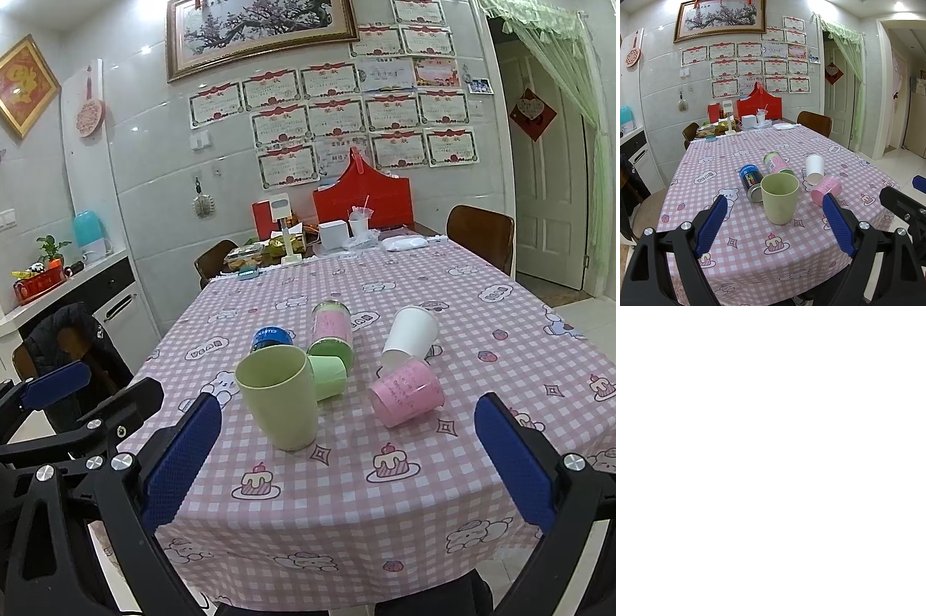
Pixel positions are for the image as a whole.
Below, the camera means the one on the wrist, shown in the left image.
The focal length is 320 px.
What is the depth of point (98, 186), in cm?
125.2
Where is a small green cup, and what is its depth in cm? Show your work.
Location: (327, 374)
Endpoints: (326, 357), (334, 397)
Size in the image = √((334 - 326)² + (397 - 357)²) = 41 px
Physical size ≈ 5.3 cm
Depth = focal length · physical size / size in the image = 320 · 5.3 / 41 = 41.4 cm
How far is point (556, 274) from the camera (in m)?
2.16
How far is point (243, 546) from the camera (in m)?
0.27
